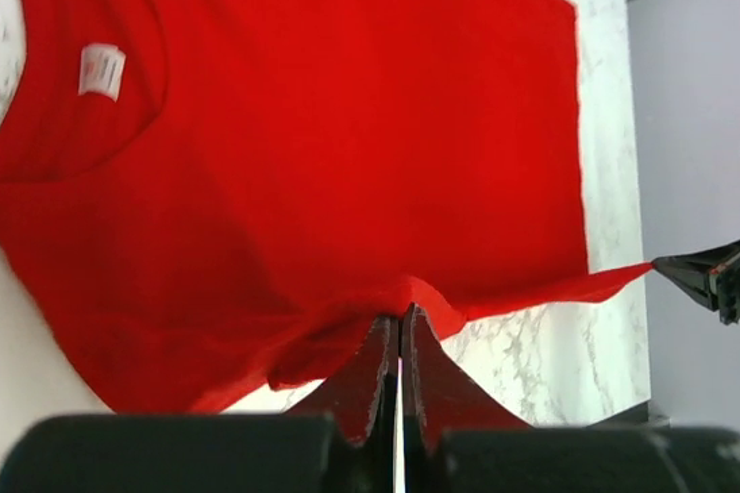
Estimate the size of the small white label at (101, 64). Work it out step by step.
Physical size ≈ 2.8 cm
Edge pixels: (97, 92), (105, 45)
Apparent size = √((105 - 97)² + (92 - 45)²) = 48 px
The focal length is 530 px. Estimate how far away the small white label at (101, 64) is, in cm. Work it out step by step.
Depth = focal length × physical size / apparent size = 530 × 2.8 / 48 = 30.9 cm
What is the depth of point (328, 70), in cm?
40.8
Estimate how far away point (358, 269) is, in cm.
41.2
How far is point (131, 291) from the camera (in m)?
0.293
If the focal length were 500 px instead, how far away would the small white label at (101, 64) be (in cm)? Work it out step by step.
Depth = focal length × physical size / apparent size = 500 × 2.8 / 48 = 29.2 cm
